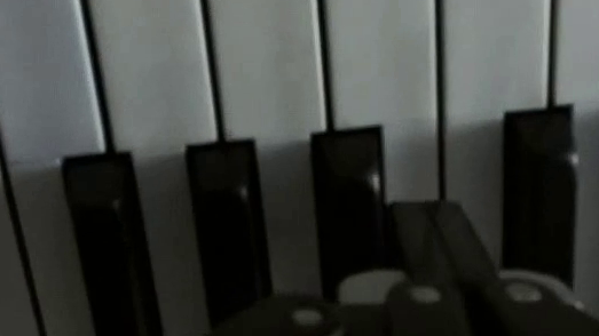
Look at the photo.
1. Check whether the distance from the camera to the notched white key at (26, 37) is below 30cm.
Yes
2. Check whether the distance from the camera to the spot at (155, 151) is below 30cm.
Yes
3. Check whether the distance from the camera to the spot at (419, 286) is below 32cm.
Yes
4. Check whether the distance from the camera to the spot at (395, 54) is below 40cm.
Yes
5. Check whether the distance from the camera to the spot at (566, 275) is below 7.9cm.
No
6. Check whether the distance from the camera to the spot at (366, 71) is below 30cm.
Yes
